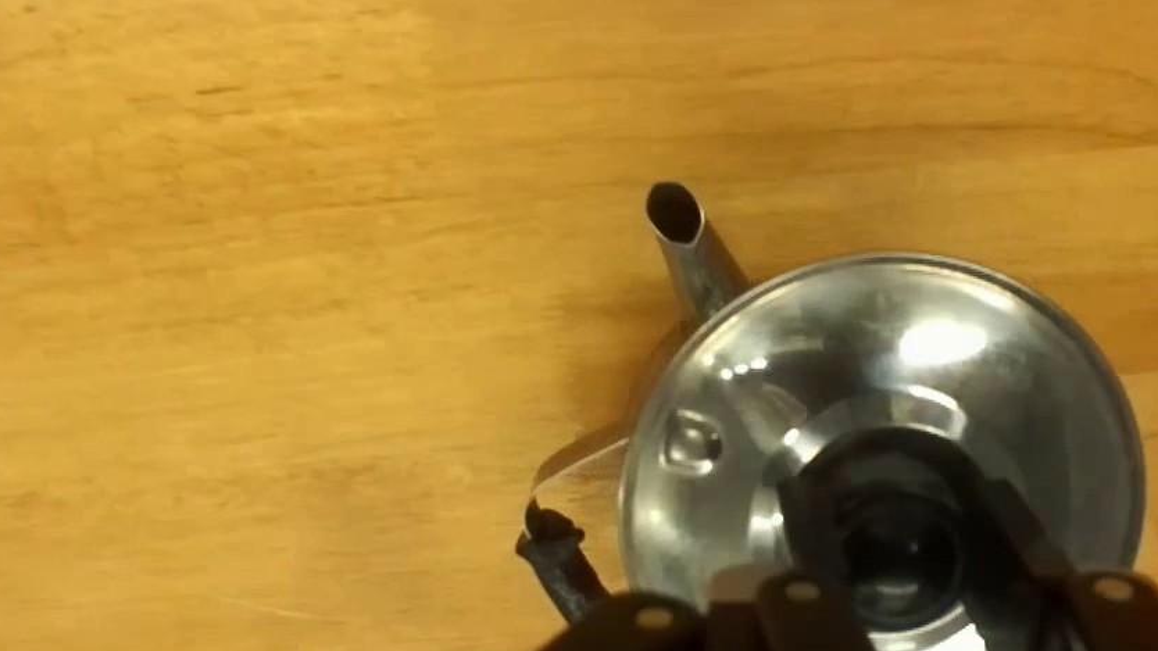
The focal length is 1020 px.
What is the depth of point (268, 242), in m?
0.30
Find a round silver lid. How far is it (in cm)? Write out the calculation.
Pixel: (880, 339)
Opposite edges: (630, 442), (1125, 399)
Apparent span = √((1125 − 630)² + (442 − 399)²) = 497 px
Actual span ≈ 8.6 cm
Depth = focal length × actual span ÷ apparent span = 1020 × 8.6 ÷ 497 = 17.6 cm
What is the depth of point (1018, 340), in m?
0.17
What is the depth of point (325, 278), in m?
0.30
